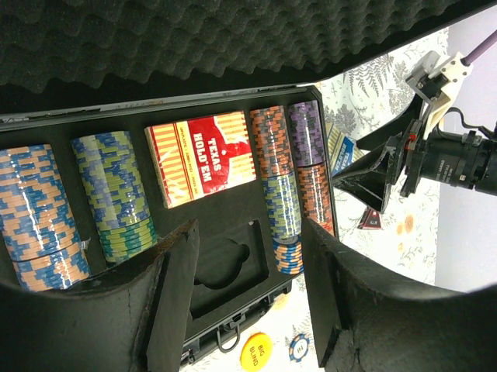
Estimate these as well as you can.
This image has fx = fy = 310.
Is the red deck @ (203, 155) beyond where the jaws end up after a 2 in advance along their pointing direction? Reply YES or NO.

YES

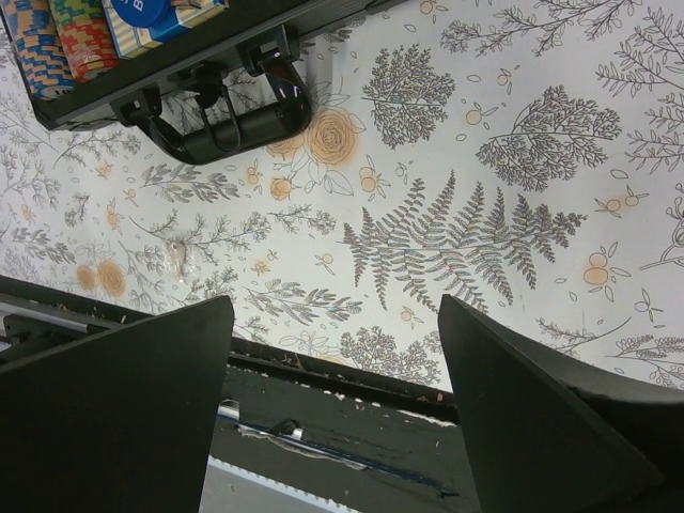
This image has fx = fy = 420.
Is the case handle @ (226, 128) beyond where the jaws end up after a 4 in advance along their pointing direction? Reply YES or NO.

YES

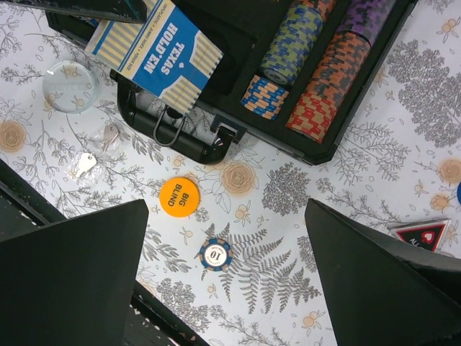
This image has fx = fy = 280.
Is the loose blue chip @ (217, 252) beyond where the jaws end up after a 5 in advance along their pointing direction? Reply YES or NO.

NO

